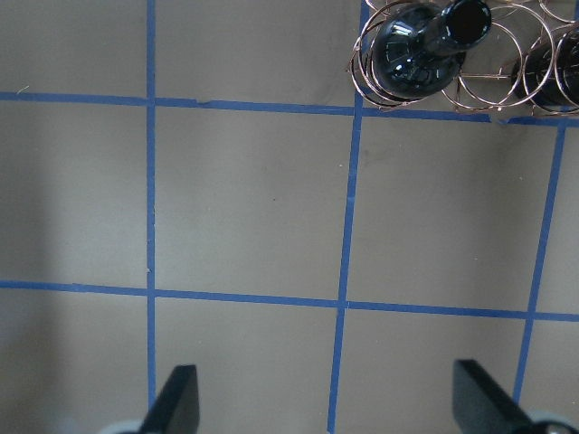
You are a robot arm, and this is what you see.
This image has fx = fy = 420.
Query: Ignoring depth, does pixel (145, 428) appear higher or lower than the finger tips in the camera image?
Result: lower
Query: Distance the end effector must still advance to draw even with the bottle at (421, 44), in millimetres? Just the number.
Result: 136
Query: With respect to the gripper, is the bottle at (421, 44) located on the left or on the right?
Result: right
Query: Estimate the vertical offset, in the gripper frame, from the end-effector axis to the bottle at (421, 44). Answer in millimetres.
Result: 163 up
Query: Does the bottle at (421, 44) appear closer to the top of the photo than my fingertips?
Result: yes
